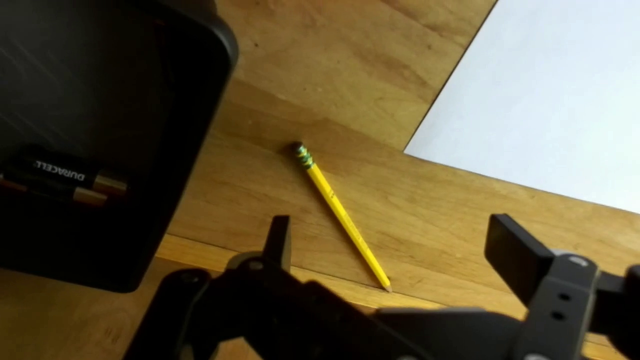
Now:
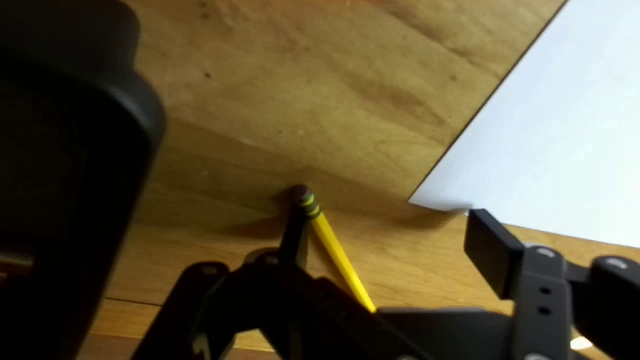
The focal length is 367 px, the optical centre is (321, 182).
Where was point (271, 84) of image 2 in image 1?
[299, 51]
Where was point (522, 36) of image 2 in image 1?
[475, 15]
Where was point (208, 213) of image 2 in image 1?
[250, 157]
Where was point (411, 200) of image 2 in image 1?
[405, 150]
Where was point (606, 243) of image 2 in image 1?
[582, 201]
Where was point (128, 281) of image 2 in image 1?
[186, 218]
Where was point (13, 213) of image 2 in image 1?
[116, 148]
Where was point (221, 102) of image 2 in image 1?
[264, 65]
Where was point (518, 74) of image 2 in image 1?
[477, 44]
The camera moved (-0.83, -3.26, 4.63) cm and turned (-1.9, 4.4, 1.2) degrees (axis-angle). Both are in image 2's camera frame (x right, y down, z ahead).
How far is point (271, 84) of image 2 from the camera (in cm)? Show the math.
In image 1: (299, 51)
Lens distortion: small
With the camera's turn undone = (299, 51) rotated by (1.9, -4.4, -1.2) degrees = (267, 37)
Parallax in y = 37 − 84 = -47 px
Pixels from centre = 37 − 182 = -145 px
Depth = (focal length × move down − pixels from centre × move ahead) / parallax = (367 × (-3.26) − (-145) × 4.63) / (-47) = (-1196.42 − (-671.35)) / (-47) = -525.07 / (-47) = 11.2 cm
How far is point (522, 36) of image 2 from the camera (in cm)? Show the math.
In image 1: (475, 15)
Lens distortion: small
With the camera's turn undone = (475, 15) rotated by (1.9, -4.4, -1.2) degrees = (441, 2)
Parallax in x = 441 − 522 = -81 px
Pixels from centre = 441 − 321 = 120 px
Depth = (focal length × move right − pixels from centre × move ahead) / parallax = (367 × (-0.83) − 120 × 4.63) / (-81) = (-304.61 − 555.6) / (-81) = -860.21 / (-81) = 10.6 cm
